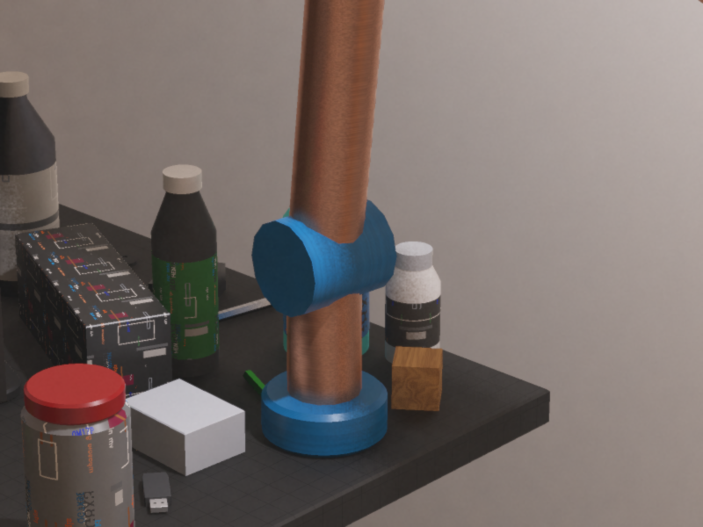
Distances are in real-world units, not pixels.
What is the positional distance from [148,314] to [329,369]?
15.6cm

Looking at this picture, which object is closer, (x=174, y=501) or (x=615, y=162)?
(x=174, y=501)

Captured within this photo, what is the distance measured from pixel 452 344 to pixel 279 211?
0.792 feet

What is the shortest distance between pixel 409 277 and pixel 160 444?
258mm

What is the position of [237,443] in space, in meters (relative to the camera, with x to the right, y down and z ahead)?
(-0.083, 0.132, 1.704)

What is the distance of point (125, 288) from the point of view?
1.804 meters

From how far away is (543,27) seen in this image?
202.0 centimetres

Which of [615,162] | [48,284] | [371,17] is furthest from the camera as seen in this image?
[615,162]

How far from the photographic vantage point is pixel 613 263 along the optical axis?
6.692ft

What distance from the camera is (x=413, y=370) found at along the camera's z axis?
176.5cm

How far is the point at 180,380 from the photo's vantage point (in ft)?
5.724

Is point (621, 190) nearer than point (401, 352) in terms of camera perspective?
No

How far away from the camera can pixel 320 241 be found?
1648 millimetres

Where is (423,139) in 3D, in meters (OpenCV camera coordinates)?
(0.067, -0.115, 2.157)

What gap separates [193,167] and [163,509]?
30.3 cm

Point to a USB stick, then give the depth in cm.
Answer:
[156,491], 164.0 cm

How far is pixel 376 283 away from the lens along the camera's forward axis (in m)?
1.692

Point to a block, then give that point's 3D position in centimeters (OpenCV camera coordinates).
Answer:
[416, 379], at (5.0, 8.8, 176.8)

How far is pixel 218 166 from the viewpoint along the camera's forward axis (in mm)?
2369
